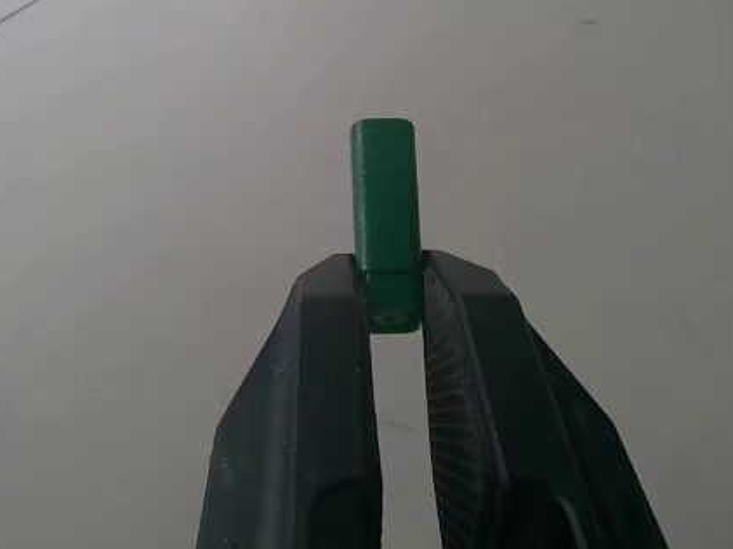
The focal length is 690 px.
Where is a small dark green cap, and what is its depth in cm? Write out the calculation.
Position in the image: (384, 157)
Edges: (382, 118), (391, 332)
Apparent size = √((391 - 382)² + (332 - 118)²) = 214 px
Actual size ≈ 3.3 cm
Depth = focal length × actual size / apparent size = 690 × 3.3 / 214 = 10.6 cm
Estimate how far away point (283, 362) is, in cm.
7.2
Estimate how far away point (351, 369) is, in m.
0.069
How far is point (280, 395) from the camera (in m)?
0.068
